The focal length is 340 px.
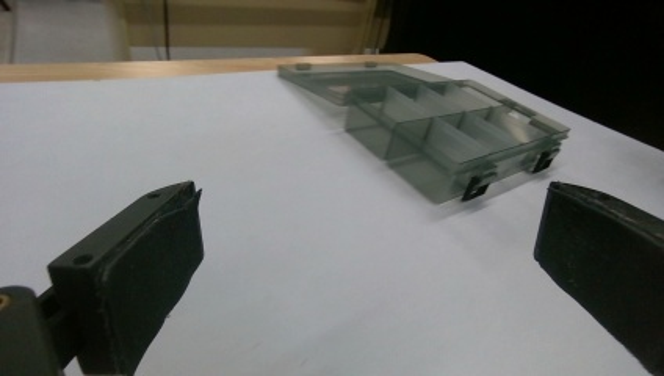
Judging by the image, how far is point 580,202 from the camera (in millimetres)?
79

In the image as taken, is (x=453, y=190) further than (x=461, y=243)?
Yes

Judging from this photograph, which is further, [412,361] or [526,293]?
[526,293]

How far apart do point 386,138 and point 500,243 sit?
12.3cm

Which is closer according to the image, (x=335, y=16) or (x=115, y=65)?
(x=115, y=65)

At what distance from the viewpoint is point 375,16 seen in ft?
5.870

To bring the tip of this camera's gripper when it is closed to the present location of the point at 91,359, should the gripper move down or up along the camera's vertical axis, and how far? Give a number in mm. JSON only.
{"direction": "down", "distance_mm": 28}

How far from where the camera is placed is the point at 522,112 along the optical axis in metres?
0.377

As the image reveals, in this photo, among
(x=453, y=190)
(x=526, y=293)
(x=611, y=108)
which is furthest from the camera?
(x=611, y=108)

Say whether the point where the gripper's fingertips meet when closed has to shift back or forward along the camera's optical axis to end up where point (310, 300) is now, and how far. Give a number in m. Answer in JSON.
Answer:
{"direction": "forward", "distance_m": 0.073}

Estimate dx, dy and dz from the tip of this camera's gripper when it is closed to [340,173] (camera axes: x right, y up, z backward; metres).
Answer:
(-0.003, 0.014, -0.169)

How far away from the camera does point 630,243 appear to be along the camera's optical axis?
6.8 cm

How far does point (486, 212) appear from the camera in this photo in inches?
10.81

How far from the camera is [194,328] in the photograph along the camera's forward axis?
0.161m

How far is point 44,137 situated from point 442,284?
30.1 centimetres

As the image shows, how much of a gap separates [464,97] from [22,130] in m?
0.403

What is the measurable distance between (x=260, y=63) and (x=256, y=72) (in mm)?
73

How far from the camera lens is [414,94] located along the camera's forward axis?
35.9cm

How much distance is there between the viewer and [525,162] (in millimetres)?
320

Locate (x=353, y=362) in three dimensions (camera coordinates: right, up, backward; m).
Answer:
(0.010, -0.083, -0.162)

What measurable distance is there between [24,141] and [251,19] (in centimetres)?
145.4

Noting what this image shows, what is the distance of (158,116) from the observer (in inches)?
11.86

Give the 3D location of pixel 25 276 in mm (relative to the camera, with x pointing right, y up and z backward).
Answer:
(-151, -43, -166)

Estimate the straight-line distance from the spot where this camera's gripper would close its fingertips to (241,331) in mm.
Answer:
101

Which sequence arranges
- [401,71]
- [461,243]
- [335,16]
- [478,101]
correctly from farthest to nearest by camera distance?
[335,16] → [401,71] → [478,101] → [461,243]

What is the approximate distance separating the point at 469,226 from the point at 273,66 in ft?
1.160

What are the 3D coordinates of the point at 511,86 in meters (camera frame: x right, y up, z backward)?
(0.306, 0.174, -0.578)
